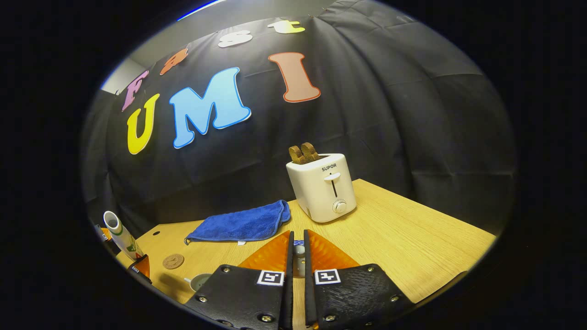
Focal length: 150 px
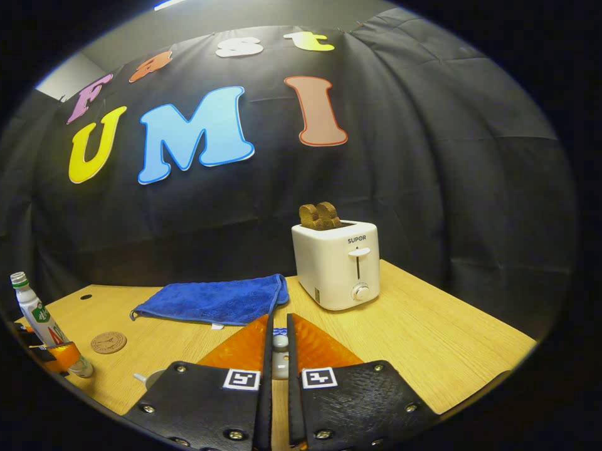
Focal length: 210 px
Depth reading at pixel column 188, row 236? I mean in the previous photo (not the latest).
360 millimeters
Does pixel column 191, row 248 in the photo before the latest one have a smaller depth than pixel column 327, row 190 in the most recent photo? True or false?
true
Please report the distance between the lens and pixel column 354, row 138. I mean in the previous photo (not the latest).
556 millimeters
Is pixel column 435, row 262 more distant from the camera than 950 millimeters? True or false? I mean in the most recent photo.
false
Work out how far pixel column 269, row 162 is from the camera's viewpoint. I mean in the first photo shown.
539 millimeters
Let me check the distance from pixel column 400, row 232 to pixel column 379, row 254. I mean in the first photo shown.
68 millimeters
